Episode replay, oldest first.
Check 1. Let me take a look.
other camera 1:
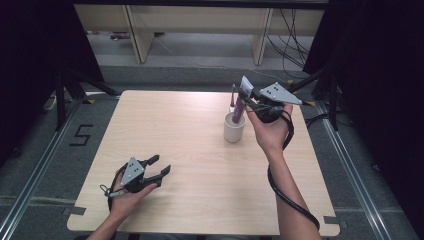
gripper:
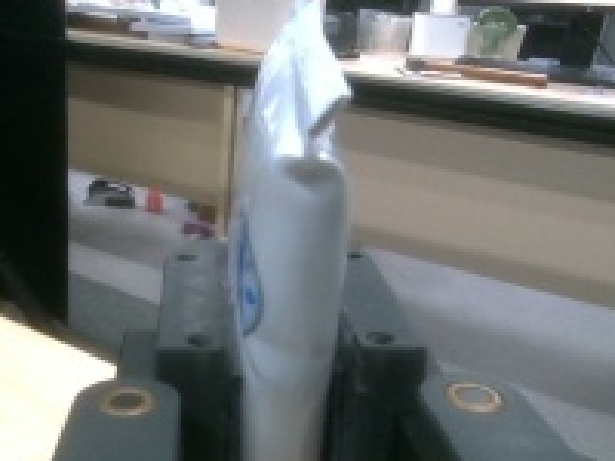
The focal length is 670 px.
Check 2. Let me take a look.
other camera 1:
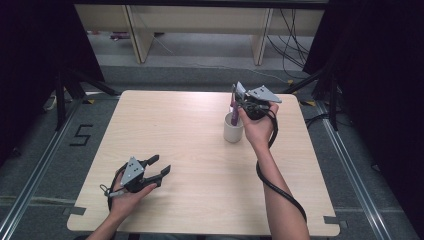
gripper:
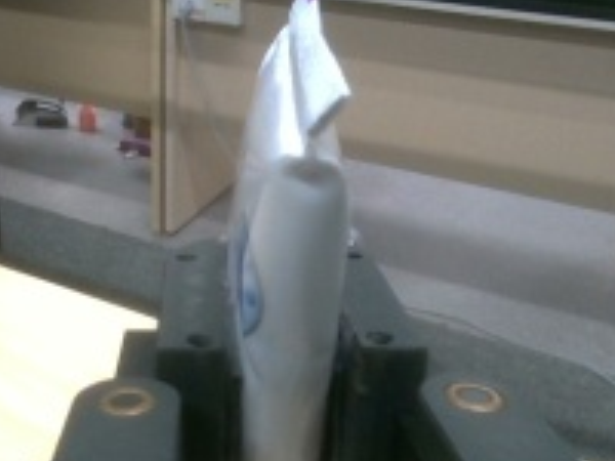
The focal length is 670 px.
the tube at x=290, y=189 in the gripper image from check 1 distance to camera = 7 cm
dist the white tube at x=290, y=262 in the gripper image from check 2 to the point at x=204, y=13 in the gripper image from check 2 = 154 cm
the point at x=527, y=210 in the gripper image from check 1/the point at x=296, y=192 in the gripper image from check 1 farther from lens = The point at x=527, y=210 in the gripper image from check 1
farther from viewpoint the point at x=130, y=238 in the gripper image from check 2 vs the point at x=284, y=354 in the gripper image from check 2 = The point at x=130, y=238 in the gripper image from check 2
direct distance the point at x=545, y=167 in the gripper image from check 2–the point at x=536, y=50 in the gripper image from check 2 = 24 cm
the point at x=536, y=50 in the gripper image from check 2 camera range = 135 cm
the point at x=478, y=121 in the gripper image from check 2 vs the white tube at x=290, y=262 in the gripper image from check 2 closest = The white tube at x=290, y=262 in the gripper image from check 2
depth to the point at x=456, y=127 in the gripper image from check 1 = 150 cm
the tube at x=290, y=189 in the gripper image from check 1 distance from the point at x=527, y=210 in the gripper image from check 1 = 149 cm
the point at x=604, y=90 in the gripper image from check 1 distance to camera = 150 cm
